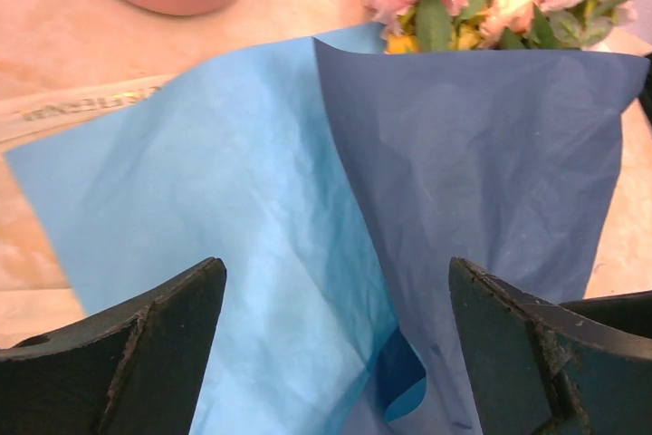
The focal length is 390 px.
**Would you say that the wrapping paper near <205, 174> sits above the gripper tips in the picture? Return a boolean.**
True

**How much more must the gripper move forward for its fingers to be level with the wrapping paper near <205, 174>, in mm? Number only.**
126

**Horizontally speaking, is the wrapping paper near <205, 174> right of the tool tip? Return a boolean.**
False

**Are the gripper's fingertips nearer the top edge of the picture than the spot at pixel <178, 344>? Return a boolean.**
True

